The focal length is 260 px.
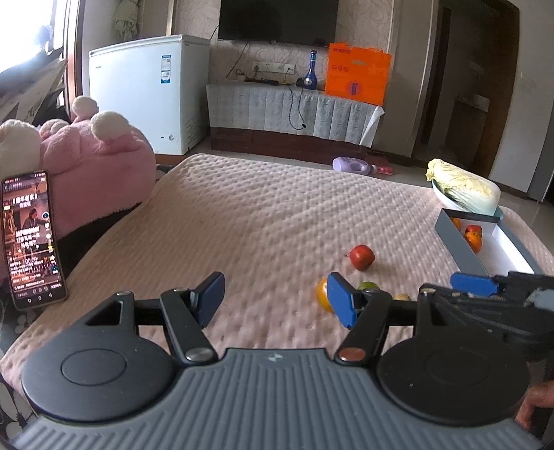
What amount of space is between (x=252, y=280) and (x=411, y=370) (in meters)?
0.24

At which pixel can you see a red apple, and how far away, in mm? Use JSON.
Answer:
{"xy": [362, 256], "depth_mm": 303}

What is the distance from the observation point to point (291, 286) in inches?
11.13

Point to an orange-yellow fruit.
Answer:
[323,294]

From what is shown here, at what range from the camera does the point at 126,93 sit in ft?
4.77

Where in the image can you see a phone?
[33,239]

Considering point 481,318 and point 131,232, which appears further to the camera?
point 131,232

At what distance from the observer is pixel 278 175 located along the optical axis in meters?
0.52

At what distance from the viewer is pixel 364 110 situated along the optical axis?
5.188 ft

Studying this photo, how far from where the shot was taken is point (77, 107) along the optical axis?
1.171 ft

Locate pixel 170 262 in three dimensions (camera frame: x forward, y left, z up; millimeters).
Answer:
(288, 127, -54)

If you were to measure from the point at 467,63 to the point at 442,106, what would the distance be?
79.4 cm

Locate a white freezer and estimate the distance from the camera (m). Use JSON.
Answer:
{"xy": [149, 93], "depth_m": 1.461}

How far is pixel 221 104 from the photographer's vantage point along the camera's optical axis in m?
1.71

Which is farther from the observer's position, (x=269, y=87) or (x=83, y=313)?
(x=269, y=87)

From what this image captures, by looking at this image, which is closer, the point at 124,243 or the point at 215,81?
the point at 124,243

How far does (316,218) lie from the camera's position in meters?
0.40

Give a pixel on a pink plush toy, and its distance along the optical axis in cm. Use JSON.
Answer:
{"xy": [94, 163], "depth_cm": 28.1}

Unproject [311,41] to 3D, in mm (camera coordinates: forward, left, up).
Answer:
(1664, -270, 1371)

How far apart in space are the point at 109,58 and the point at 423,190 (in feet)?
6.62

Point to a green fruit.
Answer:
(368,286)

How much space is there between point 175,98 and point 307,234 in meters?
1.54

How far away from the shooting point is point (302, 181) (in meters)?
0.51
